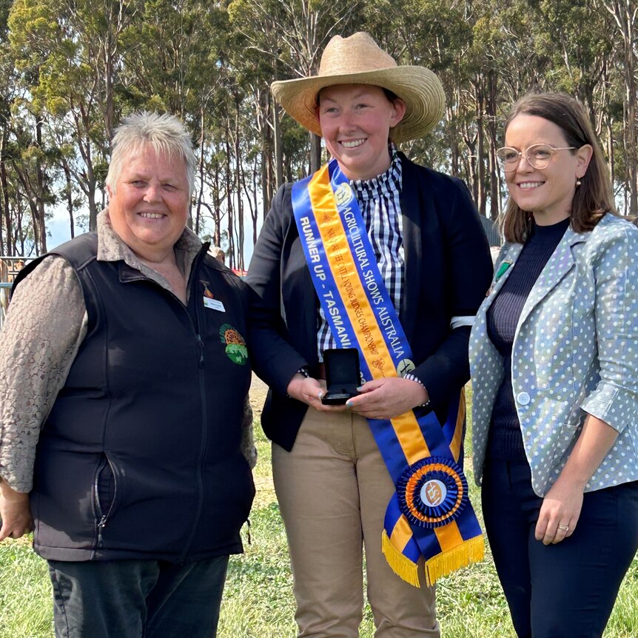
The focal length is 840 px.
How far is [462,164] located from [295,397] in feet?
116

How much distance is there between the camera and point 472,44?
84.3 ft

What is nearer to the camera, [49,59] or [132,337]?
[132,337]

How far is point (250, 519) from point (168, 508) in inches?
99.0

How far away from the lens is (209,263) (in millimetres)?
2475

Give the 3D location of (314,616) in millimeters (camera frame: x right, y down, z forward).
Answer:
(-12, 873, 2459)

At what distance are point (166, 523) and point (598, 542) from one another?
3.49ft

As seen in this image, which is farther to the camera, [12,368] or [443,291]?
[443,291]

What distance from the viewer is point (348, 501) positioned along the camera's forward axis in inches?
98.4

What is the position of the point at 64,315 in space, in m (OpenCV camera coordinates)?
(-0.62, -0.01, 2.05)

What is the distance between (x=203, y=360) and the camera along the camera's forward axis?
2.21 metres

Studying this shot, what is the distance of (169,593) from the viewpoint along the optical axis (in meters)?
2.31

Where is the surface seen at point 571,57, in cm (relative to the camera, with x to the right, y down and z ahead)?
(706, -730, 2336)

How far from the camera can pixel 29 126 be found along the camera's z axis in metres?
30.1

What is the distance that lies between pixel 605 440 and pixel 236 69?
2614cm

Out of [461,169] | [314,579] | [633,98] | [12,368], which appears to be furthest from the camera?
[461,169]

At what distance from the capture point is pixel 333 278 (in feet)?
8.35

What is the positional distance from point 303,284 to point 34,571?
2039mm

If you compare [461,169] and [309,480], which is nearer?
[309,480]

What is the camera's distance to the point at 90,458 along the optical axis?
205 centimetres

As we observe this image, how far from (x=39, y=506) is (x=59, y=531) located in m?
0.09

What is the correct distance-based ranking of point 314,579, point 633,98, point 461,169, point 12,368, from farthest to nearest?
point 461,169
point 633,98
point 314,579
point 12,368

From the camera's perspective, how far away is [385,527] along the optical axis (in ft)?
8.01
